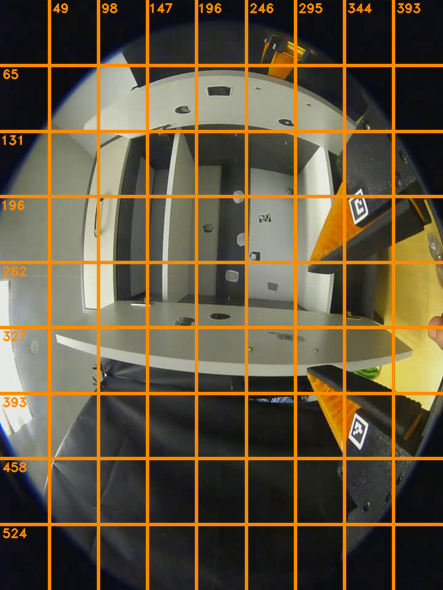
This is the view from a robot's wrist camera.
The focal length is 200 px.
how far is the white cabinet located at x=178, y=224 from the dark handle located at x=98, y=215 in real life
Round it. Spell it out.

Twenty-seven centimetres.

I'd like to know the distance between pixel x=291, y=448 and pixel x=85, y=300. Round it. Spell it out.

Eighty-nine centimetres.

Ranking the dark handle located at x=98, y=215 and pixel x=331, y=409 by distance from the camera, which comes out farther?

The dark handle located at x=98, y=215.

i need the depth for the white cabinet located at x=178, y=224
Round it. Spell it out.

Fifty-one centimetres.

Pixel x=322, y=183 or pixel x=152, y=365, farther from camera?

Pixel x=322, y=183.

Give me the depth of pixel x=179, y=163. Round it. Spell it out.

Forty-three centimetres.

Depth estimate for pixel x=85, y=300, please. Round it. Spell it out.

Forty-four centimetres.

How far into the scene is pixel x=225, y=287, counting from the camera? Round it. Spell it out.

Seventy centimetres.

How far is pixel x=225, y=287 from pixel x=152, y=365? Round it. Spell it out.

Fifty-three centimetres.

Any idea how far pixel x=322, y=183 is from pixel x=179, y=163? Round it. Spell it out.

Forty-four centimetres.

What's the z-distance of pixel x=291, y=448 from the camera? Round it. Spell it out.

Forty-eight centimetres.

